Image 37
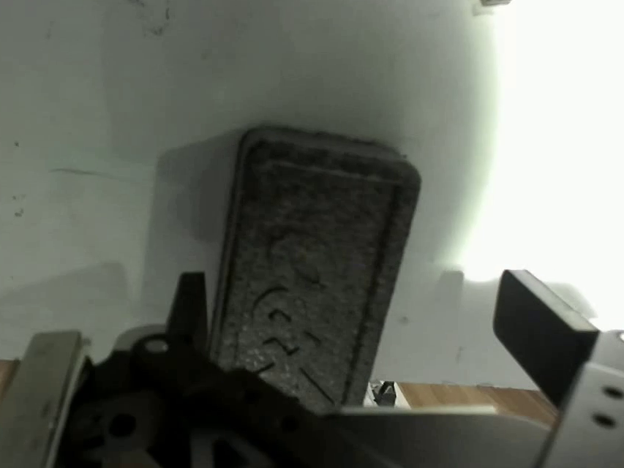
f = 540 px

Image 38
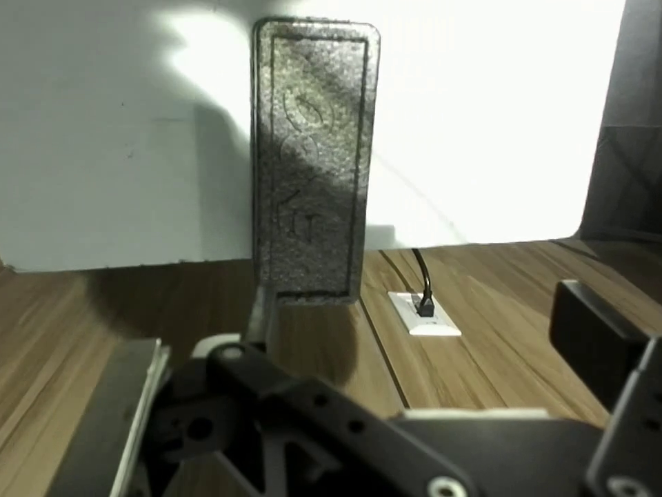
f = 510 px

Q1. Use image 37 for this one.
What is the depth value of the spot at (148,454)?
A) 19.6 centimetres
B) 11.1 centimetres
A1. B

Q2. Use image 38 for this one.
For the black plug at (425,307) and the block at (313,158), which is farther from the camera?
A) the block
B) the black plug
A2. B

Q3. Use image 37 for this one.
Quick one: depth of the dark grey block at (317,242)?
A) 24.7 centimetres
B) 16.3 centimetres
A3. B

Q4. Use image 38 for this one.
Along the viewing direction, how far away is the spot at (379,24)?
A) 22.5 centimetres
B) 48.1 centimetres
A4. A

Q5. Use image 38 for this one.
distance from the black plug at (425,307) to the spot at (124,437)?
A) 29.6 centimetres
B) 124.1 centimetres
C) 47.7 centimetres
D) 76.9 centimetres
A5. D

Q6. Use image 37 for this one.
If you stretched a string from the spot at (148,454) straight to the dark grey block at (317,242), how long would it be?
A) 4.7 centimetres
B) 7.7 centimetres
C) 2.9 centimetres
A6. B

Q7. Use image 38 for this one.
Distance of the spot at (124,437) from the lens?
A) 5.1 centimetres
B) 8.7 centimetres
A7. B

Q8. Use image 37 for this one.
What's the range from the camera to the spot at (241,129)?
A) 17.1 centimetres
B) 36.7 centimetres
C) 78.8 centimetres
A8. A

